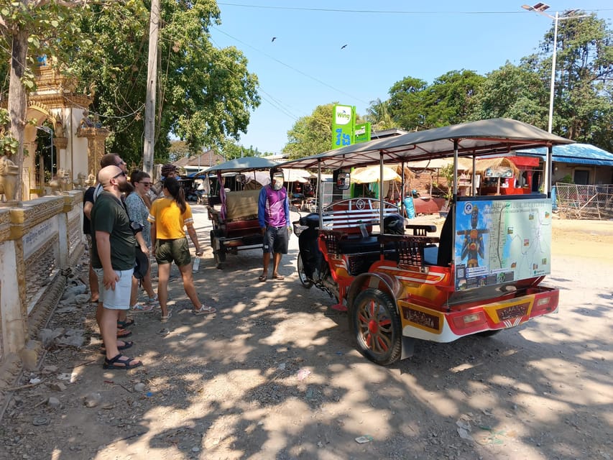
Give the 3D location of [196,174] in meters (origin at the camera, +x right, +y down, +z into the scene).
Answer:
(-2.86, -1.45, 10.71)

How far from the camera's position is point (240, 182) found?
37.9 feet

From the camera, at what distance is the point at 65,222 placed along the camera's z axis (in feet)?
23.0

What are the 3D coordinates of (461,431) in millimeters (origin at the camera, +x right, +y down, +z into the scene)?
(1089, 1414, 2887)

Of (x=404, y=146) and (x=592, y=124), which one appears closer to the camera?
(x=404, y=146)

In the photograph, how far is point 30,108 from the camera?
1427cm

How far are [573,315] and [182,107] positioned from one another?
18271 mm

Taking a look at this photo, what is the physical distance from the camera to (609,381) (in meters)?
3.56

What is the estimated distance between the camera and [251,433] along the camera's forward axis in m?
2.90

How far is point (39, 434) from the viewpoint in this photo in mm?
2832

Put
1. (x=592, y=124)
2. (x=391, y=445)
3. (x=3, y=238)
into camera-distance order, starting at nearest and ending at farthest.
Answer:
(x=391, y=445) < (x=3, y=238) < (x=592, y=124)

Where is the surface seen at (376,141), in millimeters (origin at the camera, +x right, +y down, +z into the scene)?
(742, -945, 4379)

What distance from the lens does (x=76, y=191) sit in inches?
366

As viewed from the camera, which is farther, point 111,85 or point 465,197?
point 111,85

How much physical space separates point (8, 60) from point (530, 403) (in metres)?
9.09

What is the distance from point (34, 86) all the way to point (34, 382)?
184 inches

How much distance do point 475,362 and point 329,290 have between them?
1.96 metres

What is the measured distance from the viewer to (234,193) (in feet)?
28.9

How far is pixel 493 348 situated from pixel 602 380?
0.93 metres

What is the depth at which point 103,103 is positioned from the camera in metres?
19.0

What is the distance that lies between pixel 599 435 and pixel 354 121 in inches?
579

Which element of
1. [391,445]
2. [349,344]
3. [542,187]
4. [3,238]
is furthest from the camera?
[542,187]
